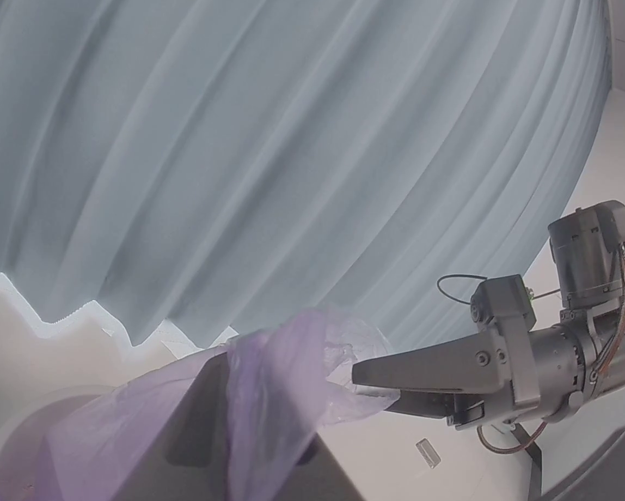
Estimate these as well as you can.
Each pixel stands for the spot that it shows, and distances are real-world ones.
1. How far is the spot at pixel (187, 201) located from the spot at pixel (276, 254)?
approx. 21.1 cm
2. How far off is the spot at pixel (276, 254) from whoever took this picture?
approx. 56.8 cm
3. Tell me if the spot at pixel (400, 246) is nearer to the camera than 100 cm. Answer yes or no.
yes
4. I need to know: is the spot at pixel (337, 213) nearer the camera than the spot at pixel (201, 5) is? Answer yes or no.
no
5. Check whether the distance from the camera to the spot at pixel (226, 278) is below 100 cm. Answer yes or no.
yes
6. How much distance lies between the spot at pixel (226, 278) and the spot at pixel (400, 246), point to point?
approx. 50.0 cm
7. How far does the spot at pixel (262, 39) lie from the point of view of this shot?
approx. 36.9 cm
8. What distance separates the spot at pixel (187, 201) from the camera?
approx. 42.9 cm
